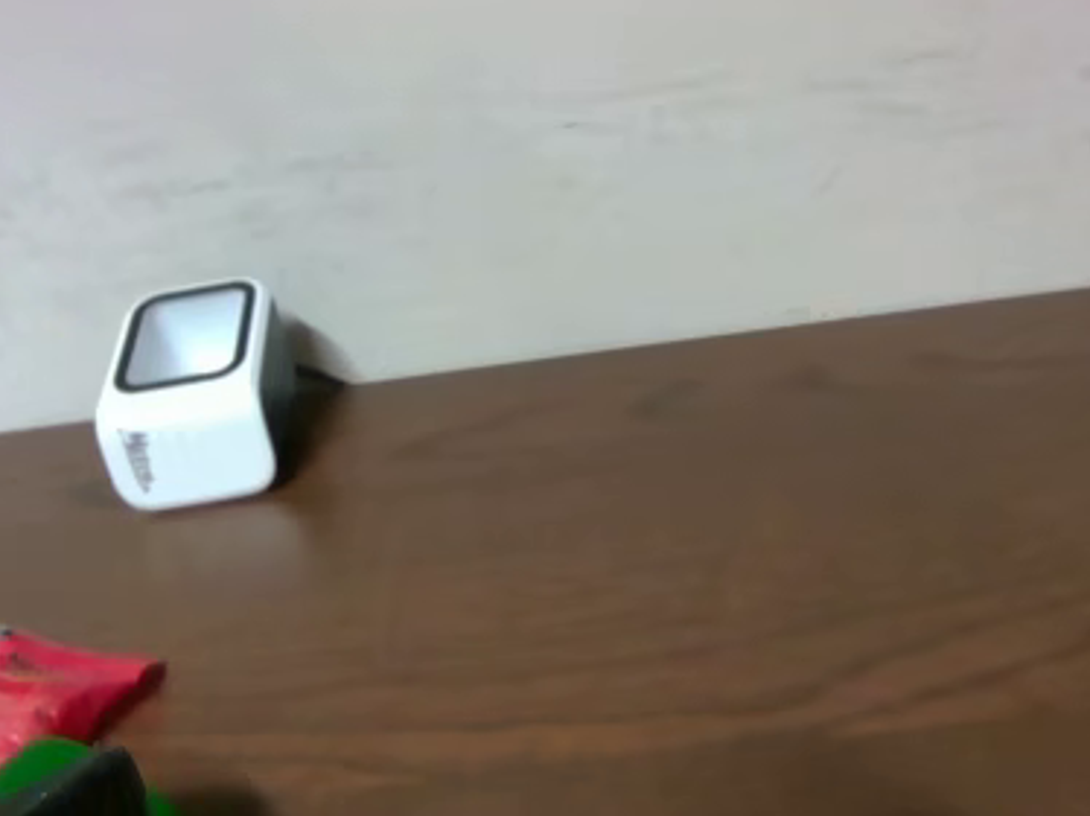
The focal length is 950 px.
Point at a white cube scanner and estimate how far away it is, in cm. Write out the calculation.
Position in the image: (193, 415)
Edge pixels: (99, 411), (291, 379)
Size in the image = sqrt((291 - 99)^2 + (411 - 379)^2) = 195 px
Physical size: about 10.1 cm
Depth = focal length * physical size / size in the image = 950 * 10.1 / 195 = 49.2 cm
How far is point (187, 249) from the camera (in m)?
0.576
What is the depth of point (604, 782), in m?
0.310
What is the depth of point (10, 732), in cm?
32.9
